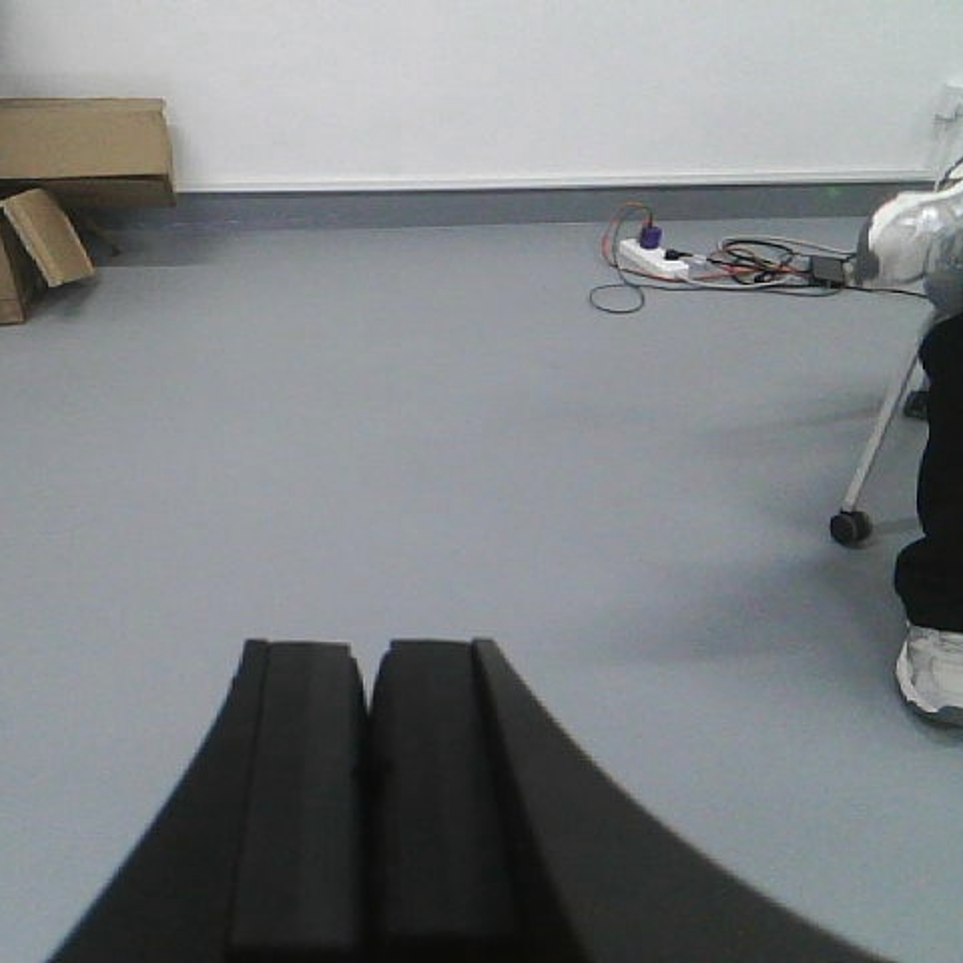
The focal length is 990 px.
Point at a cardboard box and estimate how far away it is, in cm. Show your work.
Pixel: (99, 151)
Edges: (60, 99), (60, 201)
Apparent size = 201 - 99 = 102 px
Real size: about 25.3 cm
Depth = focal length * real size / apparent size = 990 * 25.3 / 102 = 245.6 cm
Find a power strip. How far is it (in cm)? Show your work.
Pixel: (638, 259)
Edges: (618, 250), (687, 271)
Apparent size = sqrt((687 - 618)^2 + (271 - 250)^2) = 72 px
Real size: about 18.9 cm
Depth = focal length * real size / apparent size = 990 * 18.9 / 72 = 259.9 cm
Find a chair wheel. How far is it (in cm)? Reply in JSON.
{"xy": [847, 526], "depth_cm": 161.0}
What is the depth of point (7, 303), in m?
2.22
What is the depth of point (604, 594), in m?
1.51
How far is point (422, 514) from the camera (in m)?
1.67
